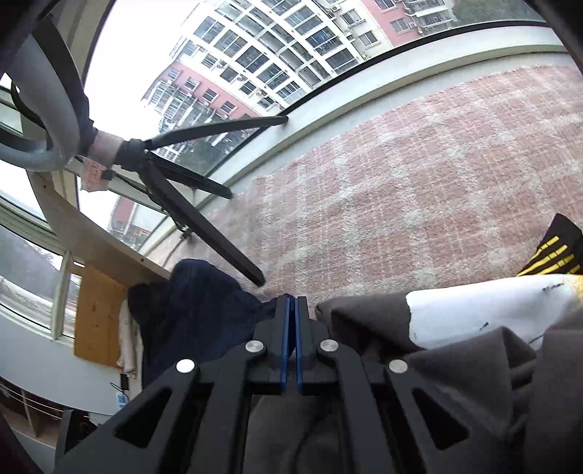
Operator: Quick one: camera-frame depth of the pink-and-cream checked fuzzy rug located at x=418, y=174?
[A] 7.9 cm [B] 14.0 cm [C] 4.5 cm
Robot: [B] 14.0 cm
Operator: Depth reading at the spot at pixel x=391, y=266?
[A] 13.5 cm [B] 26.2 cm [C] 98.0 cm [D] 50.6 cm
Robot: [A] 13.5 cm
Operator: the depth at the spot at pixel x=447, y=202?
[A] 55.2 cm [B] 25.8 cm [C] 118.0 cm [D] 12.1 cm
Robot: [D] 12.1 cm
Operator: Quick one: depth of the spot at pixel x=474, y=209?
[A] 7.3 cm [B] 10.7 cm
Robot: [B] 10.7 cm
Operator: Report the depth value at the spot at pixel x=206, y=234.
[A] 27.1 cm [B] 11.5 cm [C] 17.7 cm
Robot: [C] 17.7 cm
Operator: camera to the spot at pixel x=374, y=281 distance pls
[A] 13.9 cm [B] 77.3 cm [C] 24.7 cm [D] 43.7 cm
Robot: [A] 13.9 cm
